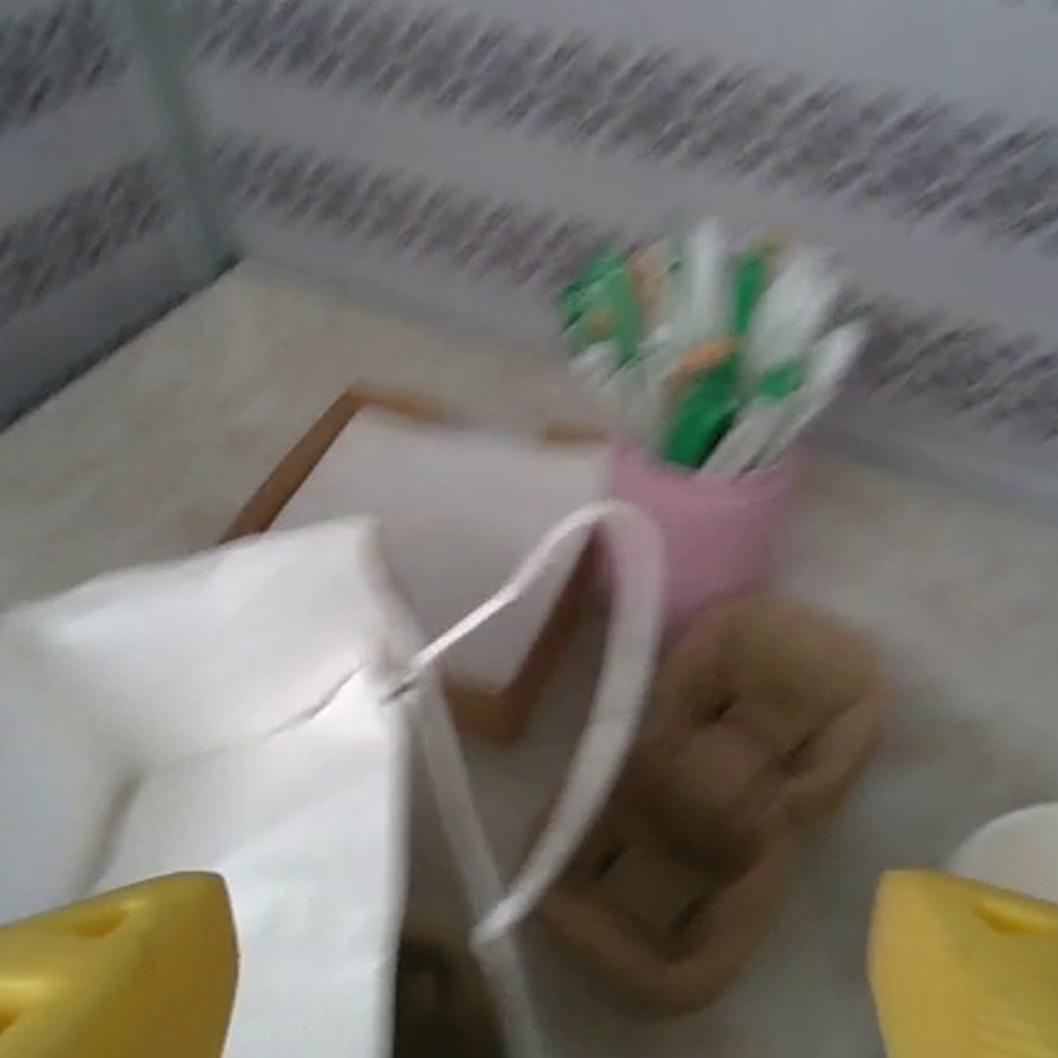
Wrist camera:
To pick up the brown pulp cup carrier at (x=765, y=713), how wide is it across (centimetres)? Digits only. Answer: 8
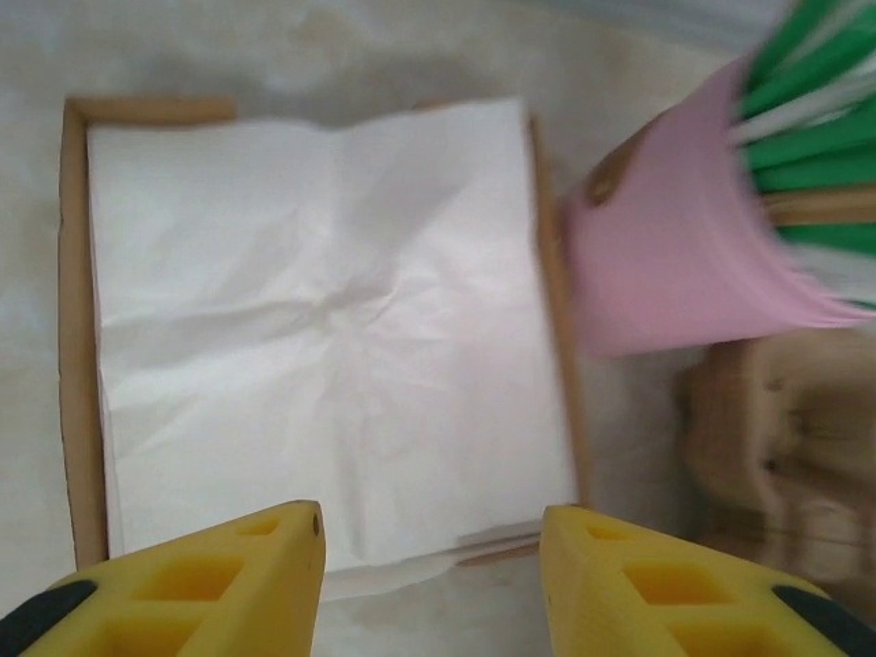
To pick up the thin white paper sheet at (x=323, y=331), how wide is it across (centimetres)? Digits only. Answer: 20
